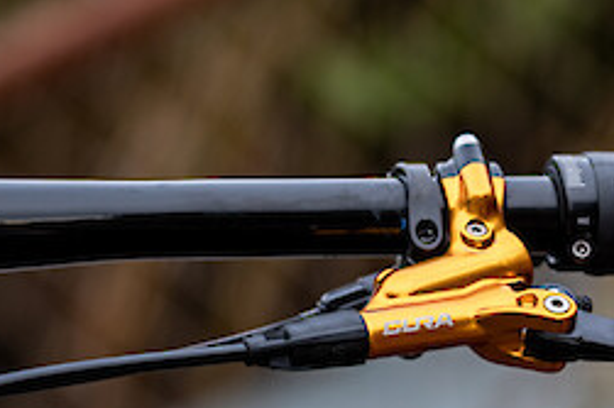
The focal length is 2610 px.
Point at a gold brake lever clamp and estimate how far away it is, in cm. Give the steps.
Pixel: (468, 282)
Edge pixels: (453, 345), (475, 138)
Apparent size = √((475 − 453)² + (345 − 138)²) = 208 px
Physical size ≈ 5.9 cm
Depth = focal length × physical size ÷ apparent size = 2610 × 5.9 ÷ 208 = 74.0 cm
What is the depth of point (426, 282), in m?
0.733
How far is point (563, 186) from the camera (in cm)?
75.5
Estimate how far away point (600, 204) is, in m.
0.755
